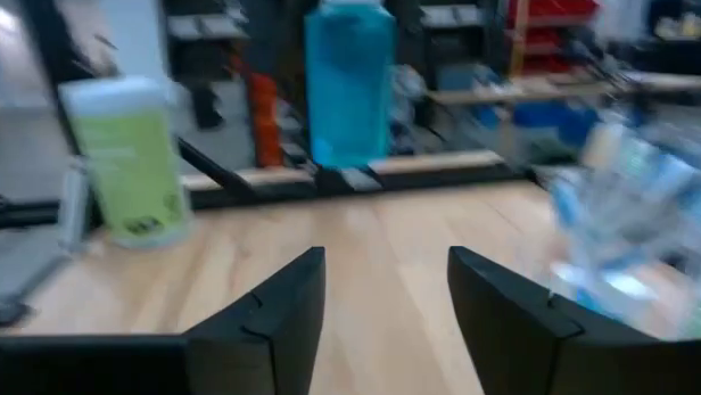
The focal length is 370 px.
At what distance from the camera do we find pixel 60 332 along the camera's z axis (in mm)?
360

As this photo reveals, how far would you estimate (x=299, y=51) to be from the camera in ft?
0.557

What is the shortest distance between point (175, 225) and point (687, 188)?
0.545 metres

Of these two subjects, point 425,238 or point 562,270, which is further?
point 425,238

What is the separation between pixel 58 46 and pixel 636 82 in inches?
110.18

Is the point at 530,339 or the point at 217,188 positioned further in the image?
the point at 217,188

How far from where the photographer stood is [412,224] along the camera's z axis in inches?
21.05

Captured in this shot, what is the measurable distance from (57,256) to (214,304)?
274 mm

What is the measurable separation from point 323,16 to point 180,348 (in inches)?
5.57

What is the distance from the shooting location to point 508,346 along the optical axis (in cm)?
7.3

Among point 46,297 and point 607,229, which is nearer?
point 607,229

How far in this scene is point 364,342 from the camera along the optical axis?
33.2 centimetres

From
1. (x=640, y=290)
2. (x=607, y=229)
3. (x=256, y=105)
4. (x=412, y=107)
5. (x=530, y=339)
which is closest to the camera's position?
(x=530, y=339)

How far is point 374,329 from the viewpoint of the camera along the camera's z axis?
34.7cm

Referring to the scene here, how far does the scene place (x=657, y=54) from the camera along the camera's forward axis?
10.201 feet

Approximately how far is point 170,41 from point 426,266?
13.64 inches

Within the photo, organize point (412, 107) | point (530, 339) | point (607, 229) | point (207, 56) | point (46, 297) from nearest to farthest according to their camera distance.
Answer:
1. point (530, 339)
2. point (207, 56)
3. point (607, 229)
4. point (46, 297)
5. point (412, 107)

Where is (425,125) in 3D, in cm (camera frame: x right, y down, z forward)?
(75.6, -72.8, 373.0)

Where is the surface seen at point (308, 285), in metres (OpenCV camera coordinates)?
(-0.009, 0.019, 0.079)

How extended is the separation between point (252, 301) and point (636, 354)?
0.194ft

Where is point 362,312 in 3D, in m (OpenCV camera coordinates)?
(0.012, 0.115, 0.369)

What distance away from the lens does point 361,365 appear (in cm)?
30.8

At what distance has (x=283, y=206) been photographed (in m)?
0.615
